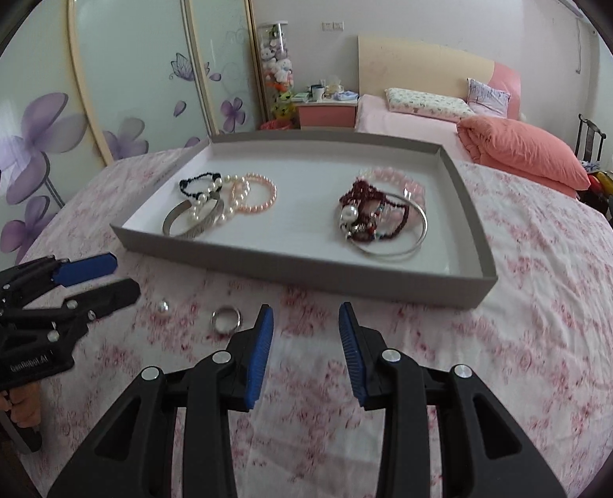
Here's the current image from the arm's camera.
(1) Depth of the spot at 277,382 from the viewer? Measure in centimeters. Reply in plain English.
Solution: The picture puts the spot at 277,382 at a depth of 12.1 cm.
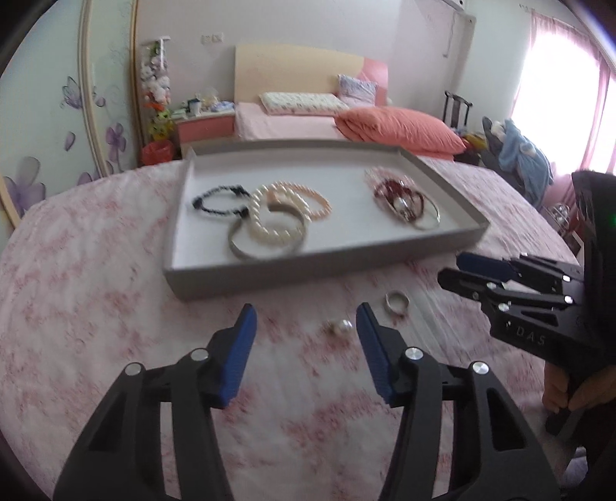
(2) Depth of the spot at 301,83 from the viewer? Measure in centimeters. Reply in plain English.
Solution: The picture puts the spot at 301,83 at a depth of 171.0 cm.
